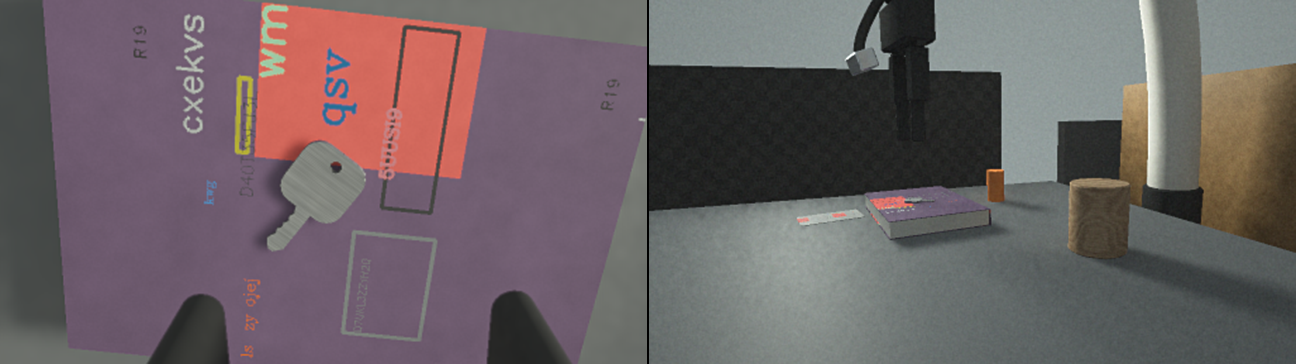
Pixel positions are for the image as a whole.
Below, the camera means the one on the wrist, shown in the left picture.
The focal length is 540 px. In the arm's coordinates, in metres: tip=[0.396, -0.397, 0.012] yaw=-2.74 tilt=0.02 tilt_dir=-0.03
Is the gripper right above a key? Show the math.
Key: at (317, 189)
Spot straight below the gripper: (361, 194)
Error right in the image ~ -0.014 m
Error up in the image ~ 0.003 m
Image right, in the arm's axes = (cos(yaw), sin(yaw)) = (cos(-2.74), sin(-2.74)) = (-0.920, -0.391)
Image up, in the arm's axes = (-sin(yaw), cos(yaw)) = (0.391, -0.920)
Move = error right * image right + error up * image up = -0.014 * (-0.920, -0.391) + 0.003 * (0.391, -0.920) = (0.014, 0.003) m
New position = tip + move = (0.396, -0.397) + (0.014, 0.003) = (0.410, -0.394) m
Distance to move = sqrt(0.014**2 + 0.003**2) = 0.014 m
Lined up (within 0.02 m)? 0.014 < 0.02, so yes
